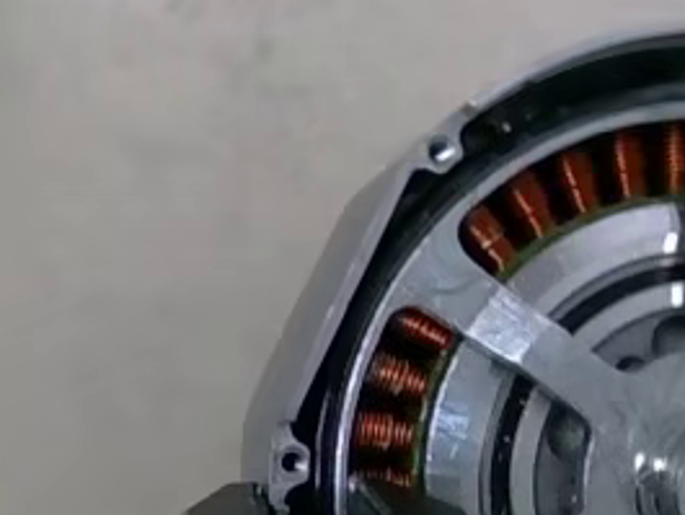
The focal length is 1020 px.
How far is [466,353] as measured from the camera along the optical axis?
101mm

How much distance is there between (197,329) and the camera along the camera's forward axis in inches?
5.99

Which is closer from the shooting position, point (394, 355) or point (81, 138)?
point (394, 355)

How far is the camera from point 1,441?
0.139 meters

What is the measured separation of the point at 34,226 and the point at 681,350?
0.304ft

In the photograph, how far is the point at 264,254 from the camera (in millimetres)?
159

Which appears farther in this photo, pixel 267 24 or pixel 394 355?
pixel 267 24

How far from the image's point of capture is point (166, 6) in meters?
0.169

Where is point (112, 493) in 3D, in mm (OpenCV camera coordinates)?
(-32, 33, 141)

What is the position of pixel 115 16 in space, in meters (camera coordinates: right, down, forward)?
(-0.036, -0.038, 0.166)

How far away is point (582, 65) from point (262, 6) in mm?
79

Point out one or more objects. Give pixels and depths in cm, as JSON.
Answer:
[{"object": "motor housing", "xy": [613, 172], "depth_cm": 10.8}, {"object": "spoked rotor", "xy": [536, 353], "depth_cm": 9.9}]

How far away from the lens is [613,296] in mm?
104

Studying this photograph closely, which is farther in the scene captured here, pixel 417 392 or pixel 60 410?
pixel 60 410

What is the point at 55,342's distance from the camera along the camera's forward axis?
0.146 metres

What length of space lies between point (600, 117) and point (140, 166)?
0.077 m

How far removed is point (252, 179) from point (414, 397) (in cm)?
7.0

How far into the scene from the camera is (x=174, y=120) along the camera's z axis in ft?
0.534
